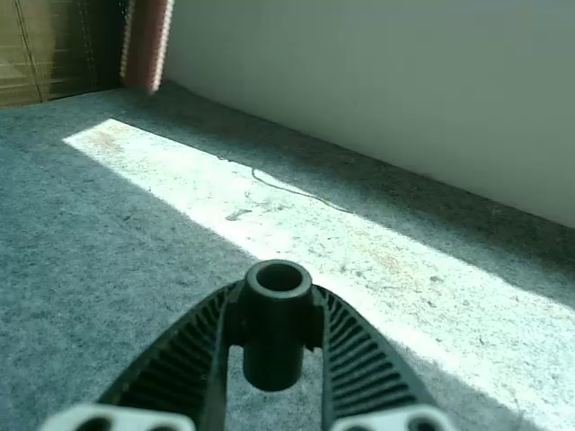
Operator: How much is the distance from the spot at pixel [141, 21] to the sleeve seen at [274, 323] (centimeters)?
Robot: 8.2 centimeters.
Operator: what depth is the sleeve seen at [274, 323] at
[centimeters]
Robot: 11.0 centimeters.
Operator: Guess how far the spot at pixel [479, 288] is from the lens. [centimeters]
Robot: 32.6 centimeters.
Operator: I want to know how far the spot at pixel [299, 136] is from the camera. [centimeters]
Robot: 56.5 centimeters.
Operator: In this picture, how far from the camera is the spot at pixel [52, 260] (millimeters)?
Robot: 317 millimeters.
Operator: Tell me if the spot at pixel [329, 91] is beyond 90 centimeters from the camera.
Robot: No.
